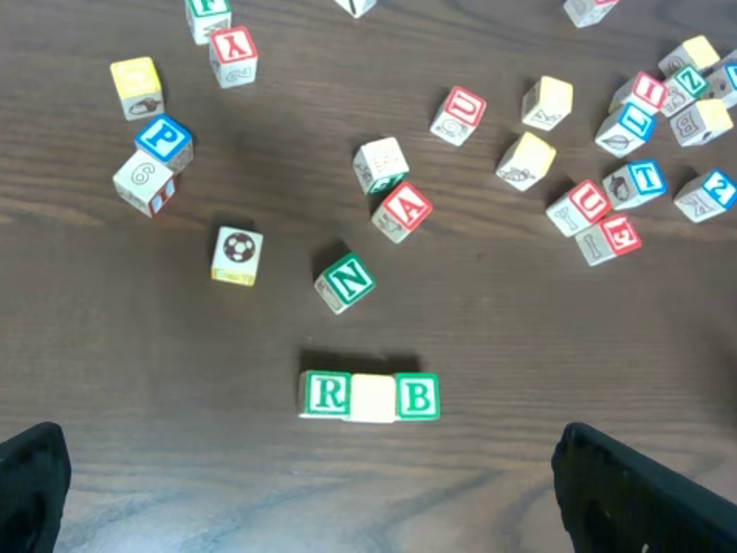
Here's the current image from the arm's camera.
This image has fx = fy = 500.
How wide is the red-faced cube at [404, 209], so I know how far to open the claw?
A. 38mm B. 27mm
A
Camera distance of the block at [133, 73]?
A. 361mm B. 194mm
A
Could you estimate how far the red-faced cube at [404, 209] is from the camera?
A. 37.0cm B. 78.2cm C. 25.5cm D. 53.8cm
A
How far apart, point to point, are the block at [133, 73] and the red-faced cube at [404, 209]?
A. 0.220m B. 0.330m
A
